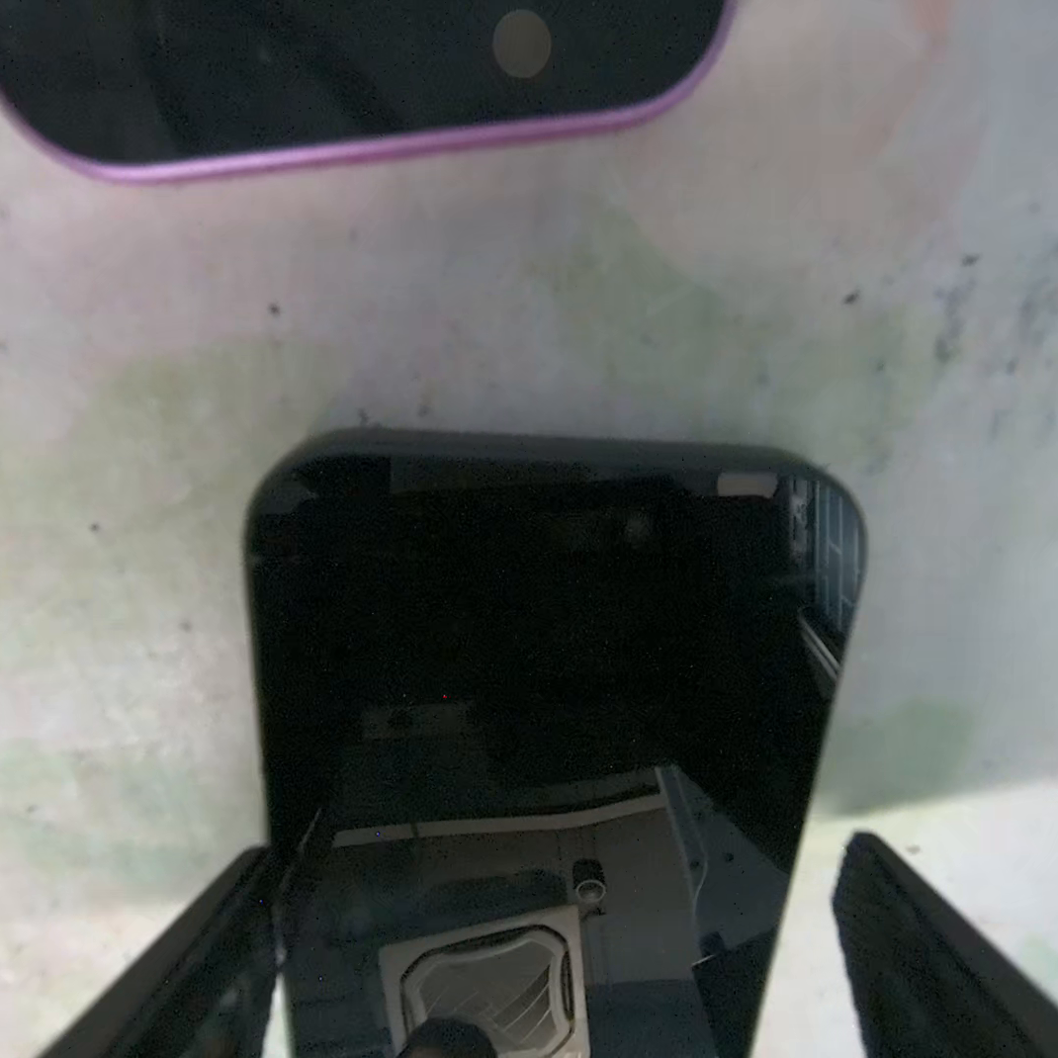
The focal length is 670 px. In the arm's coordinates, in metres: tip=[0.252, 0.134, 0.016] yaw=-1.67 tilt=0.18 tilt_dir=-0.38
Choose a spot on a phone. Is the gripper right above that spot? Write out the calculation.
Phone: pixel (210, 22)
Going straight down, the gripper lands at: (545, 868)
Gap right in the picture: about -0.030 m
Gap up in the picture: about 0.097 m
Picture right, in the arm's axes = (cos(yaw), sin(yaw)) = (cos(-1.67), sin(-1.67)) = (-0.099, -0.995)
Picture up, in the arm's axes = (-sin(yaw), cos(yaw)) = (0.995, -0.099)
Move = gap right * picture right + gap up * picture up = -0.030 * (-0.099, -0.995) + 0.097 * (0.995, -0.099) = (0.099, 0.020) m
Goal = tip + move = (0.252, 0.134) + (0.099, 0.020) = (0.351, 0.154) m
Length of the move = sqrt(0.099^2 + 0.020^2) = 0.101 m
Lined up (within 0.02 m)? 0.101 >= 0.02, so no
